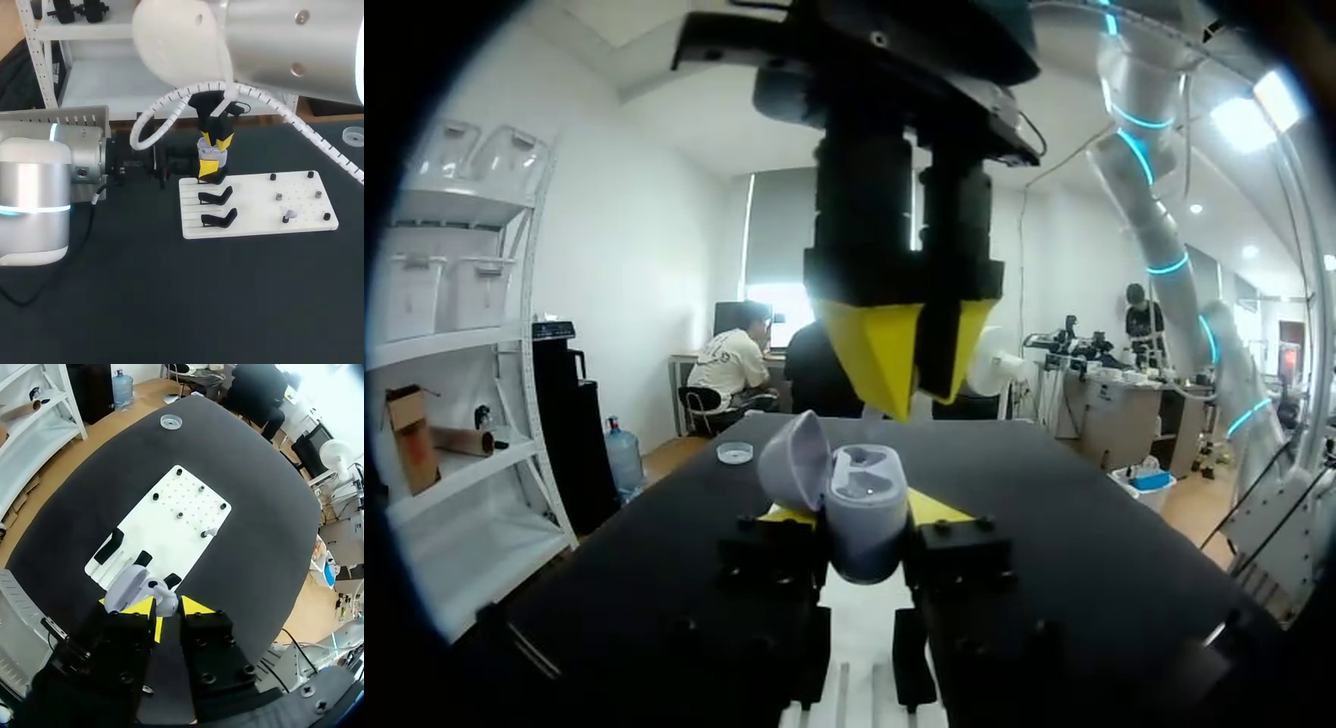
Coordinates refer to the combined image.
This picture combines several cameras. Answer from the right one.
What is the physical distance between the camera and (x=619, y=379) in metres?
1.654

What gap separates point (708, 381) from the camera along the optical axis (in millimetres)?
1644

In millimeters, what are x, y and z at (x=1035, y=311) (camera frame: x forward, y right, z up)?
(2640, 1598, 552)

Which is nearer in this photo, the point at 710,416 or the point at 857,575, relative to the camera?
the point at 857,575

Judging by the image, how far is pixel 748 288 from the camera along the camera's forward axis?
2771mm

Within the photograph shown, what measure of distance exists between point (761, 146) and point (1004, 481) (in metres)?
2.904

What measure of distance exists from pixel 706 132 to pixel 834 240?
2.790m

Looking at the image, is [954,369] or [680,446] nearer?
[954,369]

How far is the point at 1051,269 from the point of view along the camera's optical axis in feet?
8.425

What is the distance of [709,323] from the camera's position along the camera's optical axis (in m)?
2.695

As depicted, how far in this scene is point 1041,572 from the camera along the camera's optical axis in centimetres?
21.7

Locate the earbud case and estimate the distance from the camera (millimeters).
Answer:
(865, 510), 80 millimeters

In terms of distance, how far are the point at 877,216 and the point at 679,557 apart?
31.8 cm

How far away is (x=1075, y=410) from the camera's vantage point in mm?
1870

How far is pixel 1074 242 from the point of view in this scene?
248.5 centimetres

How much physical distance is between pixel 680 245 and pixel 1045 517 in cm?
279.2

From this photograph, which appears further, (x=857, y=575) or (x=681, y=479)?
(x=681, y=479)

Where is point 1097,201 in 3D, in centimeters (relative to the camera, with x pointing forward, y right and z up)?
(234.6, 247.0, 178.2)
